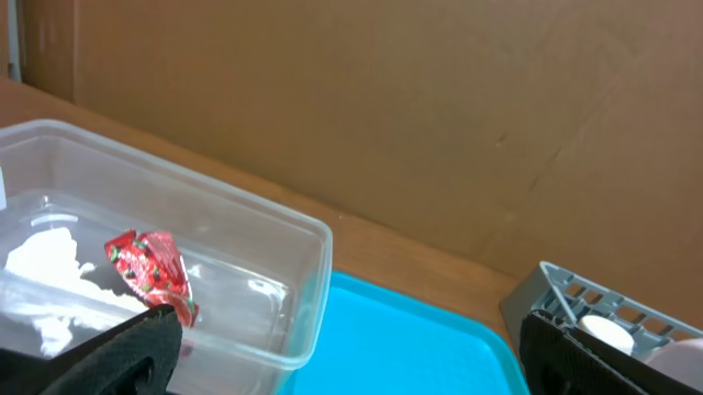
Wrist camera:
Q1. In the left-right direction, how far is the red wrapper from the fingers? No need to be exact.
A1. Best guess: 199 mm left.

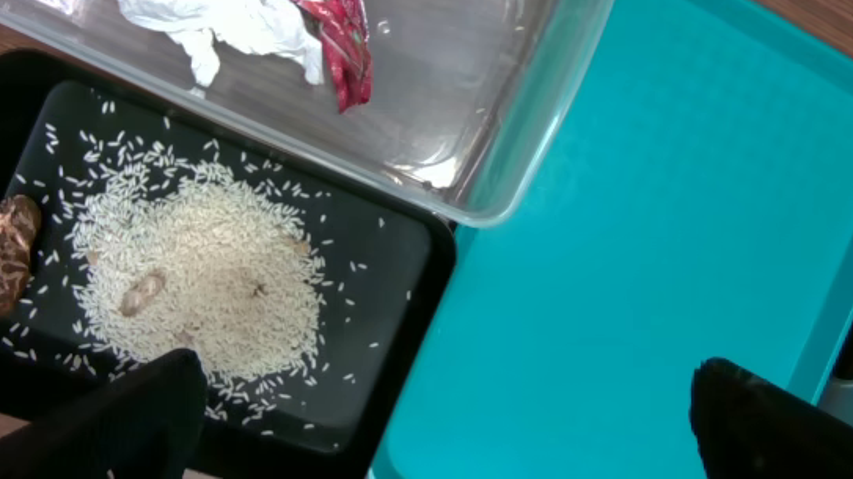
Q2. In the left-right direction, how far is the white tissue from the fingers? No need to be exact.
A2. Best guess: 137 mm left.

